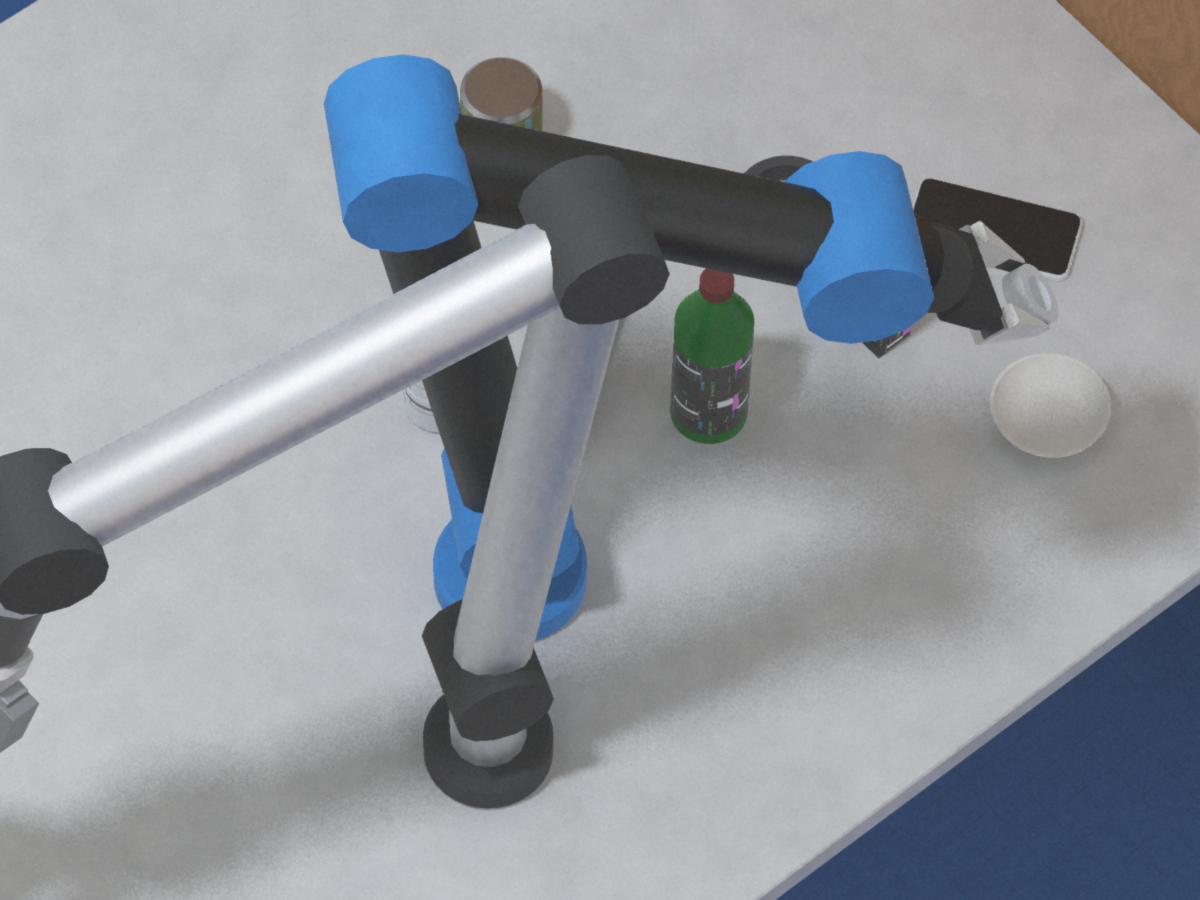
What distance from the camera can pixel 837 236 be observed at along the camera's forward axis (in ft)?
12.129

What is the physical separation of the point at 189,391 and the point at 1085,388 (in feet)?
2.609

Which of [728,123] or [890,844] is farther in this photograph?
[890,844]

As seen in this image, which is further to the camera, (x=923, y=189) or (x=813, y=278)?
(x=923, y=189)

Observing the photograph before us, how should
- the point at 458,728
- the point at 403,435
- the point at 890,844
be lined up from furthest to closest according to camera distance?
the point at 890,844 → the point at 403,435 → the point at 458,728

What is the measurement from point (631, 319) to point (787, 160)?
0.214m

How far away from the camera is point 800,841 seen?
410.3 cm

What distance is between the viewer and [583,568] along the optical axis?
420.0 cm

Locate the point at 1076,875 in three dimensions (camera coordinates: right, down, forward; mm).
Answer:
(472, 421, 4831)

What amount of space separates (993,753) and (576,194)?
60.57 inches

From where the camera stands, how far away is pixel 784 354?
4358mm

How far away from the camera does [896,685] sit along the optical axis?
4.183 m

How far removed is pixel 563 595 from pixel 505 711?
0.715 ft

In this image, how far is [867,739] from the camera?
4.155 meters

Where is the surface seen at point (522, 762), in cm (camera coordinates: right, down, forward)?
(-6.5, 26.3, 409.9)

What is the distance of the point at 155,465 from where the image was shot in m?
3.531

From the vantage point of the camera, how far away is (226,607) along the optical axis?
165.88 inches

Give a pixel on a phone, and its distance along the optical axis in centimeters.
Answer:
(1007, 218), 442.9 centimeters
